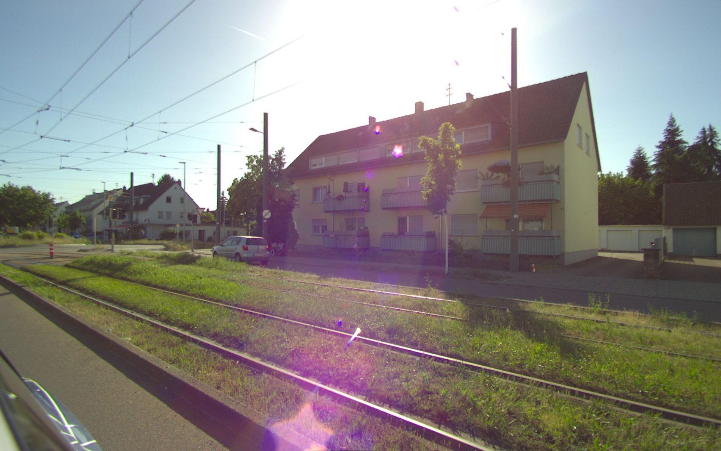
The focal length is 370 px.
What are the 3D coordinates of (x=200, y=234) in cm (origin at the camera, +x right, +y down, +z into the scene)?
(-2821, 184, 6845)

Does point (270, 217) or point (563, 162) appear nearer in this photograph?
point (563, 162)

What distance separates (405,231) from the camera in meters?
26.7

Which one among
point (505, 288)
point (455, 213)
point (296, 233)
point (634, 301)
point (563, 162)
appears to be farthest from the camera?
point (296, 233)

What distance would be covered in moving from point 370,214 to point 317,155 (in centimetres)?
782

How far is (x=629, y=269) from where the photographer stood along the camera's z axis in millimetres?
17891

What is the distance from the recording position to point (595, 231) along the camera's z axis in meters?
27.2

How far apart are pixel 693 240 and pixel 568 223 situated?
1336 cm

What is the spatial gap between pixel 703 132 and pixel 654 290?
65.0 meters

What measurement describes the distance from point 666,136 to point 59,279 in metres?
75.0

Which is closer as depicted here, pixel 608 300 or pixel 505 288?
pixel 608 300

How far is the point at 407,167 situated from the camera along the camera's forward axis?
2653cm

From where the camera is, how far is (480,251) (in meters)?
22.9

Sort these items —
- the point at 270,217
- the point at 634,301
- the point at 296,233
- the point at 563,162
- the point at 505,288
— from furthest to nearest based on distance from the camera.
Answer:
the point at 296,233 → the point at 270,217 → the point at 563,162 → the point at 505,288 → the point at 634,301

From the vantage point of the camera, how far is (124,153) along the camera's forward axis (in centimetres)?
1973

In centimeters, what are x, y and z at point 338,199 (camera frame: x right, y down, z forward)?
(-123, -187, 2862)

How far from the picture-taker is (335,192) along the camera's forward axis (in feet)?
102

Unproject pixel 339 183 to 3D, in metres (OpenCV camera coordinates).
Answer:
(-1.25, -3.28, 30.78)

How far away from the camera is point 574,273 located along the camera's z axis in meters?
15.7

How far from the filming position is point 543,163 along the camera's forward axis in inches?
819

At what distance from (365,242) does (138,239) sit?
167 ft

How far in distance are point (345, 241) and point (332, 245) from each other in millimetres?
1514

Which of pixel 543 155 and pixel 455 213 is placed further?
pixel 455 213
